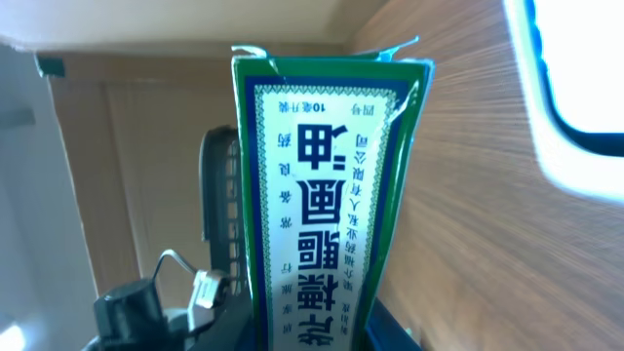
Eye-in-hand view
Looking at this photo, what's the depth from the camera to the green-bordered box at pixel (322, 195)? It's 5.9 centimetres away.
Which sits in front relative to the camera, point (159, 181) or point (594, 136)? Point (594, 136).
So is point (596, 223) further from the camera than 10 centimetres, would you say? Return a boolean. True
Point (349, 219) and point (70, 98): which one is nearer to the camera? Point (349, 219), it seems.
